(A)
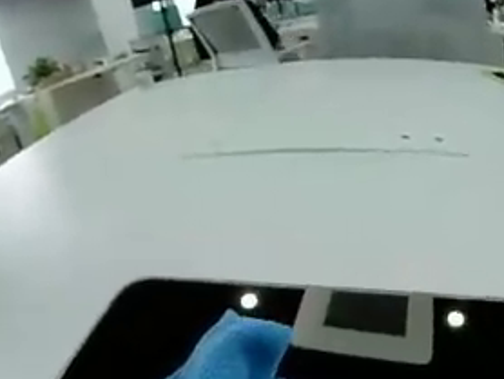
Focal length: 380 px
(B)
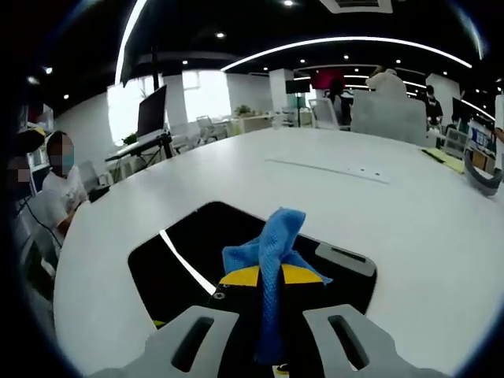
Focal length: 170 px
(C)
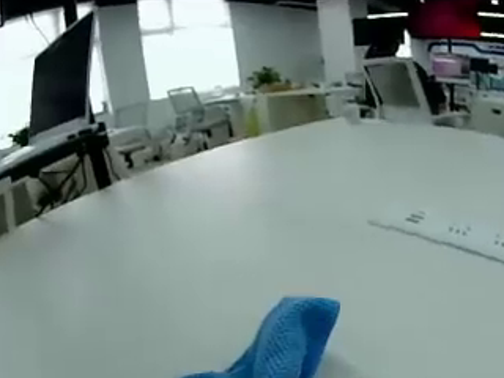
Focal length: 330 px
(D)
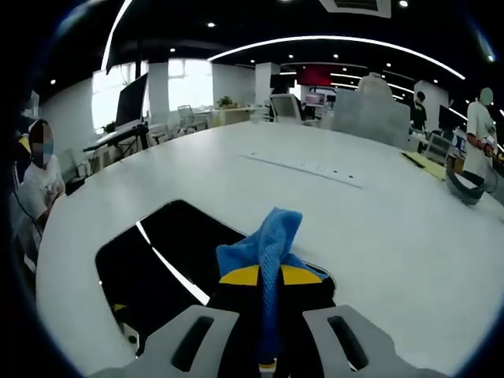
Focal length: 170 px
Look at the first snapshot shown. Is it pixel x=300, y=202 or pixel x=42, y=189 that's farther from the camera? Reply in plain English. Of the two, pixel x=300, y=202 and pixel x=42, y=189, the farther is pixel x=42, y=189.
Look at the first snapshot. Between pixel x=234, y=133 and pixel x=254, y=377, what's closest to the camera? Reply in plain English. Between pixel x=234, y=133 and pixel x=254, y=377, the one that comes first in depth is pixel x=254, y=377.
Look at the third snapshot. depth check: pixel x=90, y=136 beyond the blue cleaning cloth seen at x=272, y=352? Yes.
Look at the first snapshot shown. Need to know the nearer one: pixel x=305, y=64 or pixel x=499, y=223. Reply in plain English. For pixel x=305, y=64 versus pixel x=499, y=223, closer to the camera is pixel x=499, y=223.
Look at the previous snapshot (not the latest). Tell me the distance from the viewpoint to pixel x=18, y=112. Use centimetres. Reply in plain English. The camera sees pixel x=18, y=112 at a depth of 340.5 cm.
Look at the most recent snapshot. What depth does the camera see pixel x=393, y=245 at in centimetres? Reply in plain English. Along the camera's viewing axis, pixel x=393, y=245 is 14.5 cm out.
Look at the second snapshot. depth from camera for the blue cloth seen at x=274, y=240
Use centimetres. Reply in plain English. The camera is separated from the blue cloth seen at x=274, y=240 by 11.6 cm.
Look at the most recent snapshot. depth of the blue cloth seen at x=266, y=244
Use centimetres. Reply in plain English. The distance from the camera to the blue cloth seen at x=266, y=244 comes out to 11.7 cm.
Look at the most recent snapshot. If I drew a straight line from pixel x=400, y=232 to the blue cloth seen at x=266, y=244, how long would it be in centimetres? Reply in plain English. In the real scene, pixel x=400, y=232 and the blue cloth seen at x=266, y=244 are separated by 18.5 cm, point to point.
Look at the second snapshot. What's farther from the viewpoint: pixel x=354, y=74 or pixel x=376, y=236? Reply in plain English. Ranking pixel x=354, y=74 and pixel x=376, y=236 by depth, the farther comes out as pixel x=354, y=74.
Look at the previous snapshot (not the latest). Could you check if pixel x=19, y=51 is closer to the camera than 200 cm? No.
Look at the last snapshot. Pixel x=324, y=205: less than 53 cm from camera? Yes.
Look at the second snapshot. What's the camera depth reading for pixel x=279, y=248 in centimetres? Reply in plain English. The camera is separated from pixel x=279, y=248 by 11.2 cm.
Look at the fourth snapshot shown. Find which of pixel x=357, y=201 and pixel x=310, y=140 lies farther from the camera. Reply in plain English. Between pixel x=357, y=201 and pixel x=310, y=140, the object deeper in the scene is pixel x=310, y=140.
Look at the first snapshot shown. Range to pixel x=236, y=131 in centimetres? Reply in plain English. From the lens, pixel x=236, y=131 is about 45.7 cm away.
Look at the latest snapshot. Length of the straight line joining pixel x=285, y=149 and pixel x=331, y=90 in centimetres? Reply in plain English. Pixel x=331, y=90 lies at a distance from pixel x=285, y=149 of about 679.1 cm.
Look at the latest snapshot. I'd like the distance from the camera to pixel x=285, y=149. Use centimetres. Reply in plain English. Pixel x=285, y=149 is at a depth of 43.6 cm.
